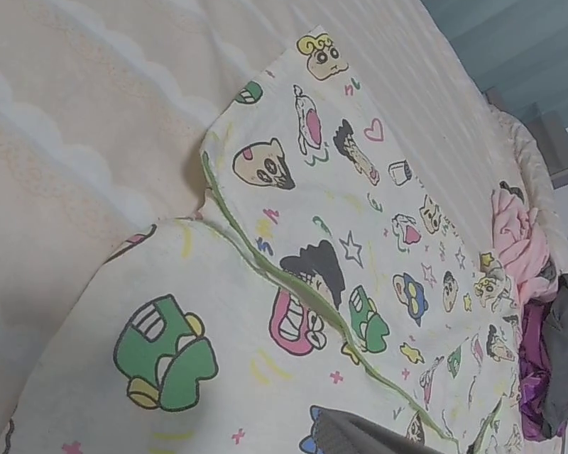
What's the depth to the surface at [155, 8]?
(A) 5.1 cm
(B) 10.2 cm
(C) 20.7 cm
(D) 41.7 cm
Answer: (C)
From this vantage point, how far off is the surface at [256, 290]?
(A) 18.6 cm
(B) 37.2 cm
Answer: (A)
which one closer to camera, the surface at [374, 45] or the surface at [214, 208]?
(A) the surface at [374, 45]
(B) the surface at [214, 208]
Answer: (B)
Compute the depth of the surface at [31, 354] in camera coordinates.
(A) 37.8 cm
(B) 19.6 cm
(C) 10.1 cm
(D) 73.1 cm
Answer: (C)
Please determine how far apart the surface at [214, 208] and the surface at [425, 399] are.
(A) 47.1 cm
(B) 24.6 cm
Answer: (B)
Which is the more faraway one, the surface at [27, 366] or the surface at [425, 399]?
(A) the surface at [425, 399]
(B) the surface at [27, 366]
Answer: (A)
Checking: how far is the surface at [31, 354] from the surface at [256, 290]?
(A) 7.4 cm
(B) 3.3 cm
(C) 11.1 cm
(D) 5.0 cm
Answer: (C)
